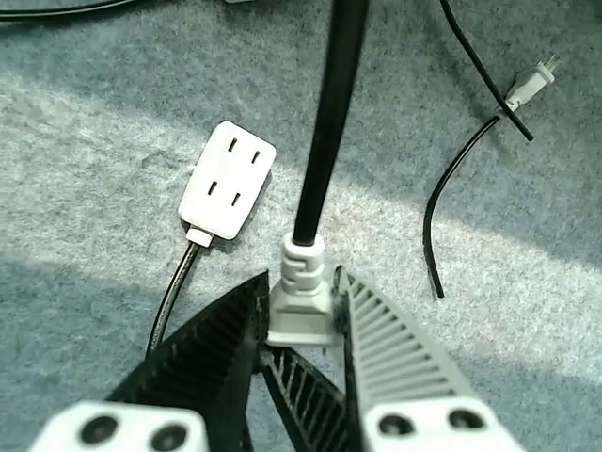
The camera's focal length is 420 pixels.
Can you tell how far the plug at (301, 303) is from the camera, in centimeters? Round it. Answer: 13
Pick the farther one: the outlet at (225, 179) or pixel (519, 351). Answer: pixel (519, 351)
